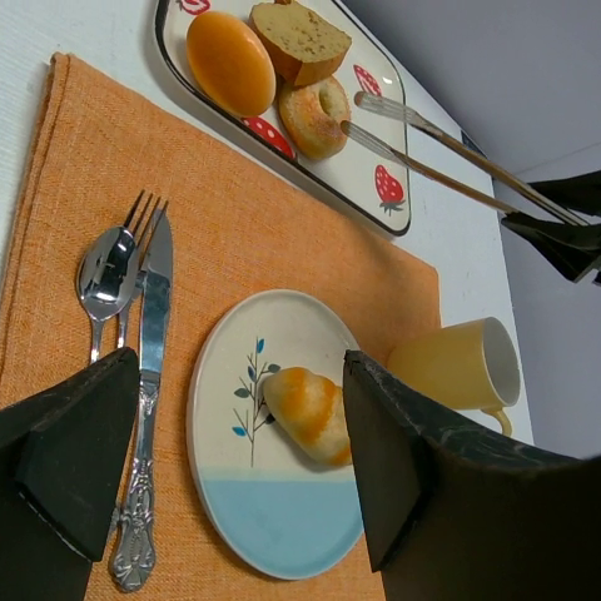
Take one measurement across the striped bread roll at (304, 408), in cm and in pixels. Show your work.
True span ≈ 6.5 cm
Opposite edges: (298, 367), (312, 457)
Span in the image = √((312 - 298)² + (457 - 367)²) = 91 px
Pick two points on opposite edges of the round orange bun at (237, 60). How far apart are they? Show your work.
True span ≈ 5.8 cm
Opposite edges: (197, 81), (264, 47)
Span in the image = √((264 - 197)² + (81 - 47)²) = 75 px
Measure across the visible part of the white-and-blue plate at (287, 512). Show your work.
True span ≈ 19.7 cm
Opposite edges: (269, 291), (277, 576)
Span in the image = √((277 - 269)² + (576 - 291)²) = 285 px
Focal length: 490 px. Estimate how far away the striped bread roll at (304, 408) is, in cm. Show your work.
Distance from the camera = focal length · true span / span in the image = 490 · 6.5 / 91 = 35.0 cm
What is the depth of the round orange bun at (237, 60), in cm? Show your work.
Distance from the camera = focal length · true span / span in the image = 490 · 5.8 / 75 = 37.9 cm
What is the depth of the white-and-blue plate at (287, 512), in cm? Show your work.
Distance from the camera = focal length · true span / span in the image = 490 · 19.7 / 285 = 33.9 cm
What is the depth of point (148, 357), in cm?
30.0
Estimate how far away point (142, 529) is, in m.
0.27
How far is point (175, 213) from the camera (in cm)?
34.0
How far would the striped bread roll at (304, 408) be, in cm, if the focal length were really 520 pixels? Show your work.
Distance from the camera = focal length · true span / span in the image = 520 · 6.5 / 91 = 37.1 cm
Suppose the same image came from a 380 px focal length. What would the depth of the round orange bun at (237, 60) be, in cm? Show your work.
Distance from the camera = focal length · true span / span in the image = 380 · 5.8 / 75 = 29.4 cm
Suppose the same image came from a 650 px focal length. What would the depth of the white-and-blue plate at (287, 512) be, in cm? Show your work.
Distance from the camera = focal length · true span / span in the image = 650 · 19.7 / 285 = 44.9 cm
